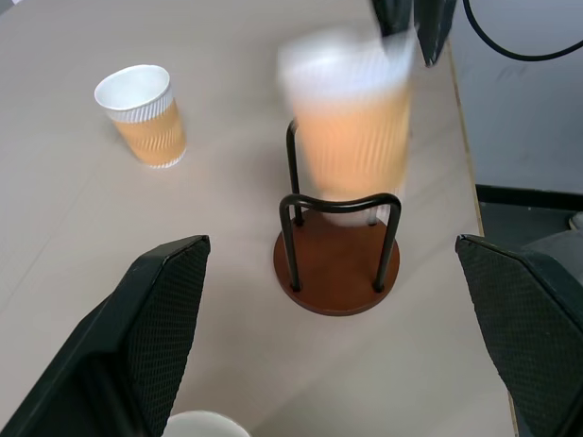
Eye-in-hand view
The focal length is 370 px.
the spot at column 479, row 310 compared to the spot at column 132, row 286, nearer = The spot at column 132, row 286
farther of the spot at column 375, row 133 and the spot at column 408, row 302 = The spot at column 408, row 302
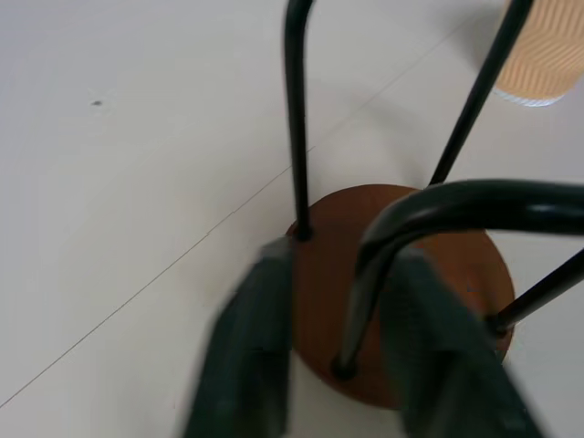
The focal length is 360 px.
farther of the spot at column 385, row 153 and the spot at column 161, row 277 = The spot at column 385, row 153
